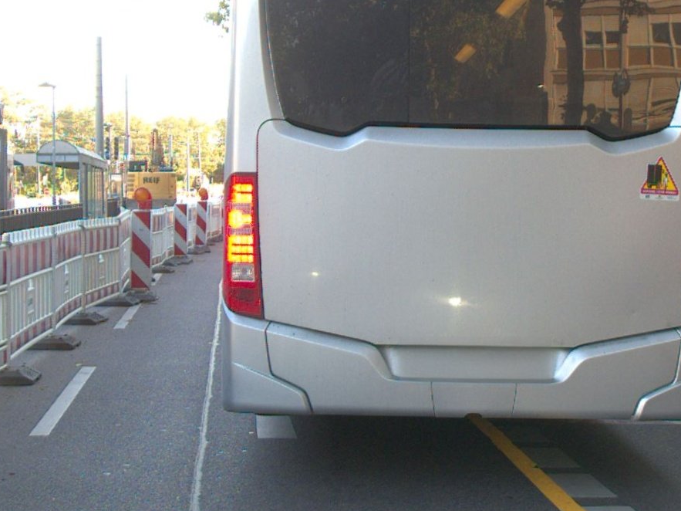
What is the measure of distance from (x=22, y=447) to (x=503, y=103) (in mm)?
3443

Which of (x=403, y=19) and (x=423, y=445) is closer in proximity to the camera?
(x=403, y=19)

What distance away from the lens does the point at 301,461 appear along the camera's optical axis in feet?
19.9

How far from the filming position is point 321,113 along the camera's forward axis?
19.9 ft

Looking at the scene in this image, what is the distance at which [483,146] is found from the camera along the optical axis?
6.07 m

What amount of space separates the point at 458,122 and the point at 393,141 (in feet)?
1.10

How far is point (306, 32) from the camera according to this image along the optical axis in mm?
6052

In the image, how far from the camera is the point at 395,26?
5.99 meters

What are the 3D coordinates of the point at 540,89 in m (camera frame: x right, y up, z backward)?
(0.98, 0.77, -6.03)

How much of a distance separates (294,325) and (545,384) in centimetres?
126

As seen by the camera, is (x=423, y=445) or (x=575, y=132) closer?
(x=575, y=132)

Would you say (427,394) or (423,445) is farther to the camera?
(423,445)

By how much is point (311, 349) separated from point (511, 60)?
1661mm

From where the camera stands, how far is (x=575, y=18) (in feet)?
19.7

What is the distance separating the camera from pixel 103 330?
44.2 feet

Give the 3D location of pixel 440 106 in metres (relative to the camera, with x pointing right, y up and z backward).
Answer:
(0.49, 0.69, -6.05)

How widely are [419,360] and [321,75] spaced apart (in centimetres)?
141

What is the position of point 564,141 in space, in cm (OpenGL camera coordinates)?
(109, 53, -605)

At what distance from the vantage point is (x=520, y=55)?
19.8ft

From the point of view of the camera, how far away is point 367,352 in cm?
611

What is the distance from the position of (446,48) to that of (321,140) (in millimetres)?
755
